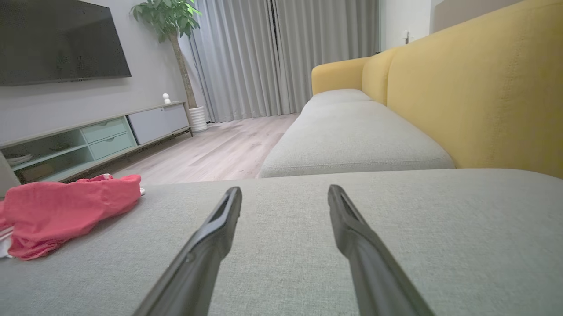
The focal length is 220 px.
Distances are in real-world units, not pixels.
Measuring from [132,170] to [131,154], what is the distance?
29.89 inches

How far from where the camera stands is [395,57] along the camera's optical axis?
128.9cm

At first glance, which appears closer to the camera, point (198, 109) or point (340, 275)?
point (340, 275)

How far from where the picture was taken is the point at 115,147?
6.635 feet

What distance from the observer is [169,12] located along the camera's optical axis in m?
2.708

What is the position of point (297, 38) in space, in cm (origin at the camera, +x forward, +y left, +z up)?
(330.1, -23.6, 211.5)

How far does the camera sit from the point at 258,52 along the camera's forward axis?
3.497m

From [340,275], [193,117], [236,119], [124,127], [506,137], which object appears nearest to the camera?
[340,275]

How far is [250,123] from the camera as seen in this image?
3.407 metres

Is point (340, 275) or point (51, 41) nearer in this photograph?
point (340, 275)

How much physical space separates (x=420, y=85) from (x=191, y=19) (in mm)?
3146

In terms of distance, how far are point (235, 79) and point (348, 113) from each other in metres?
3.187

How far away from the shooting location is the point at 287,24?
3248 mm

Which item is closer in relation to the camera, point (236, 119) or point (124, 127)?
point (124, 127)

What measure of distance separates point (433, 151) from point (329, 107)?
2.716 feet

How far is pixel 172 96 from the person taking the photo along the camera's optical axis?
3212mm

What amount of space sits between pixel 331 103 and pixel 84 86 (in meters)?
2.393

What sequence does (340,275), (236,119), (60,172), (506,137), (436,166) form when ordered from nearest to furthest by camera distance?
(340,275), (506,137), (436,166), (60,172), (236,119)

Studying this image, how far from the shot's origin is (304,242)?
0.884 feet

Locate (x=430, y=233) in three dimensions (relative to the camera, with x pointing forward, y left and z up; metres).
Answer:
(0.255, -0.178, -0.069)

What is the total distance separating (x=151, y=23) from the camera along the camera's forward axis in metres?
2.855

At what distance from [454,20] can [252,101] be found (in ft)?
10.127

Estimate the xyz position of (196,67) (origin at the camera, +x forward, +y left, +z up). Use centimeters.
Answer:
(377.3, 149.1, 190.6)
